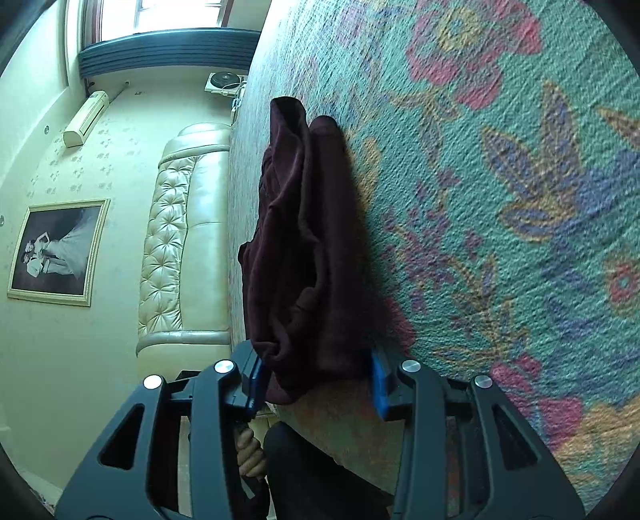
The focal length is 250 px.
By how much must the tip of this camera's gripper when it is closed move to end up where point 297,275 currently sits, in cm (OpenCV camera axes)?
(-1.4, -2.9, 0.3)

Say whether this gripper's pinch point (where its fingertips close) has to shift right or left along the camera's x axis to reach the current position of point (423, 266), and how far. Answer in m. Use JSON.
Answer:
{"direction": "right", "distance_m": 0.041}

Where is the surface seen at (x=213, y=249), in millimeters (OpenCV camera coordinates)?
(-589, -62, 1252)

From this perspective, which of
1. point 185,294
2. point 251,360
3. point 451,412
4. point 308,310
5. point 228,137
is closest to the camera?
point 451,412

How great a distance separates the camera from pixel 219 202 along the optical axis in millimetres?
1358

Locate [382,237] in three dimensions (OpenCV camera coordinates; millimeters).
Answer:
(31, -12, 120)

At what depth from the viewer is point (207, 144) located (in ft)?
4.90

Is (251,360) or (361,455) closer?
(251,360)

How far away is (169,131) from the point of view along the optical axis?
71.85 inches

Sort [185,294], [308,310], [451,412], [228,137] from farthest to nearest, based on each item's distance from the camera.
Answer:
[228,137]
[185,294]
[308,310]
[451,412]

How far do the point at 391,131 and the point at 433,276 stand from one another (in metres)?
0.07

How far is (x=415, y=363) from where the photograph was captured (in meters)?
0.08

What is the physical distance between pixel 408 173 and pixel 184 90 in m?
3.17

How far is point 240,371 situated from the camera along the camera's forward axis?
8.6cm

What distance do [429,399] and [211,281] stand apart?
1.28 m

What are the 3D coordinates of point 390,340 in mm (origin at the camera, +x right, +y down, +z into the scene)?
(35, 40, 116)

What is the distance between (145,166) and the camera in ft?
5.47

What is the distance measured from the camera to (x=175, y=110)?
1.91 meters

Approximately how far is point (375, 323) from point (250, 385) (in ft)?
0.24

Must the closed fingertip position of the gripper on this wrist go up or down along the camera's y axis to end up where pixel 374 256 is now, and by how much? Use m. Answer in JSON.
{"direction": "up", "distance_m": 0.039}

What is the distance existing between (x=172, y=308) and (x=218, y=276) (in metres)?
0.32

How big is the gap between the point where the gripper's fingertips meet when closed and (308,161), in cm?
9.5

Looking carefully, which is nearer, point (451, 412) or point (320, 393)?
point (451, 412)

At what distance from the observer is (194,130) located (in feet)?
5.21

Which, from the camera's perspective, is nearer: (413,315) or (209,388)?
(209,388)

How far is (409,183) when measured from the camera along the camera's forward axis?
9.9cm
